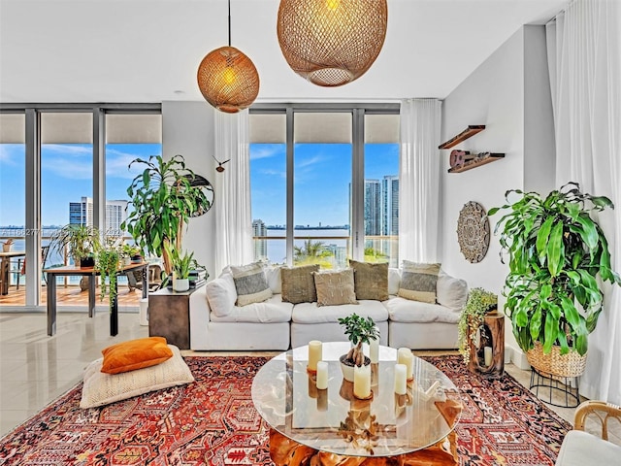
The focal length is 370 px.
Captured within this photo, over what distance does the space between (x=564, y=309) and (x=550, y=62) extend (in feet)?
6.72

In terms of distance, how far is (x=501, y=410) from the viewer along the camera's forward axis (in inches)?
99.6

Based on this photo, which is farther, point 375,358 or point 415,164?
point 415,164

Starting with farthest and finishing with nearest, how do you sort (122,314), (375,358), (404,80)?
(122,314) > (404,80) > (375,358)

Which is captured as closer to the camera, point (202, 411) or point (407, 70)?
point (202, 411)

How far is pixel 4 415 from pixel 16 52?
329 centimetres

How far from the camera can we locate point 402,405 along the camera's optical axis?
6.01 feet

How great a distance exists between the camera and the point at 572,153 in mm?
2768

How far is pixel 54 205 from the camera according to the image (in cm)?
525

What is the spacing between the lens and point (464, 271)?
13.9 feet

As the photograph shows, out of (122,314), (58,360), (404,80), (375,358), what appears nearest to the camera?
(375,358)

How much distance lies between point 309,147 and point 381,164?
3.44 feet

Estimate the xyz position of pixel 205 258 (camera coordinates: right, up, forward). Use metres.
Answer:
(-1.43, -0.35, 4.98)

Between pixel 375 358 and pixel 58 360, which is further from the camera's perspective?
pixel 58 360

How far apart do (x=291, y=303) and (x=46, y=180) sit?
13.4ft

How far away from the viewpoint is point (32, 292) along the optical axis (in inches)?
204

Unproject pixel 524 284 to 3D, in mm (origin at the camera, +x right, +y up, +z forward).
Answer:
(1643, -399, 2826)

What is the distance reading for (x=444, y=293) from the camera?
12.5 ft

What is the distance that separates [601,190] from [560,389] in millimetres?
1506

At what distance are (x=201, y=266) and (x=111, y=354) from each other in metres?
1.91

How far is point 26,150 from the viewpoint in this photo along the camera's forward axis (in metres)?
5.14

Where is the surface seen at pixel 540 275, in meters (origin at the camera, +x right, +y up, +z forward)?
(1.62, -0.30, 2.58)

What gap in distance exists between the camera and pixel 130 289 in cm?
560
